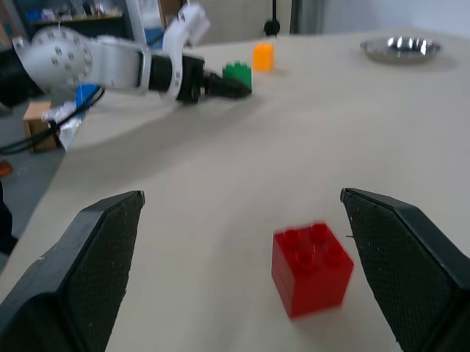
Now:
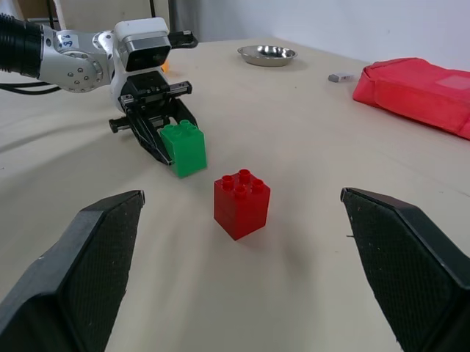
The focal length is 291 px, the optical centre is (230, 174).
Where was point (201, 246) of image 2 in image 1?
[244, 314]
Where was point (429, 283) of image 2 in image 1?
on the gripper
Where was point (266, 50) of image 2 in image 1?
[399, 45]
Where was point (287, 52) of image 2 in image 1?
[428, 46]
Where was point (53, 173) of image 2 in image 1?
[124, 178]
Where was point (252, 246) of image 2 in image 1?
[312, 336]
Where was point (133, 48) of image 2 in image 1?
moved
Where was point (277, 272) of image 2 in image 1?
out of view
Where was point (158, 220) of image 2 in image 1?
[206, 261]
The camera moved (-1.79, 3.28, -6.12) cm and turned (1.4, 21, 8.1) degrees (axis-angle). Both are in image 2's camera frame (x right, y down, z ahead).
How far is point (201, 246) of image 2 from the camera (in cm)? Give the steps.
Same point in image 1: (244, 314)
Lens distortion: small
With the camera's turn undone = (244, 314) rotated by (-1.4, -21, -8.1) degrees = (156, 333)
Disparity in y = 333 - 246 = 87 px
Pixels from centre = 333 - 174 = 159 px
Depth = (focal length * move down - pixels from centre * move ahead) / disparity = (291 * 3.28 - 159 * (-6.12)) / 87 = (954.48 - (-973.08)) / 87 = 1927.56 / 87 = 22.2 cm
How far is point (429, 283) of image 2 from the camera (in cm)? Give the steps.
Same point in image 1: it moves with the camera, so can't triangulate
Estimated depth ~ 6.1 cm
